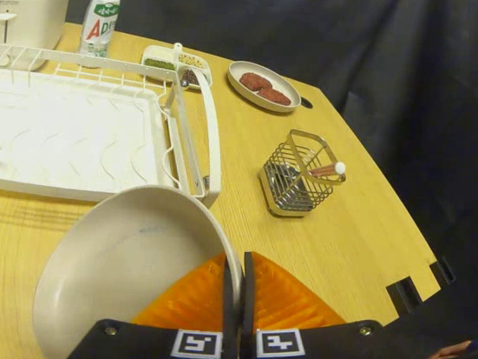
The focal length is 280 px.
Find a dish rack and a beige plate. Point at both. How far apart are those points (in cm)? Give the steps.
Dish rack: at (21, 118), depth ≈ 30.5 cm
Beige plate: at (240, 66), depth ≈ 72.4 cm
Offset in the image plane ≈ 36.0 cm
Depth offset = 72.4 − 30.5 = 41.9 cm
Total distance = √(offset in the image plane² + depth offset²) = √(36.0² + 41.9²) = 55.2 cm
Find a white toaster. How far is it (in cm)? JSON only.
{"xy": [24, 9], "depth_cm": 27.5}
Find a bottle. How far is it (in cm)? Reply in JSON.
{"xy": [101, 12], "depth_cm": 36.8}
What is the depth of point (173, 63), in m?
0.590
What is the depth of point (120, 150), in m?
0.358
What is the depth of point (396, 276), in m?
0.377
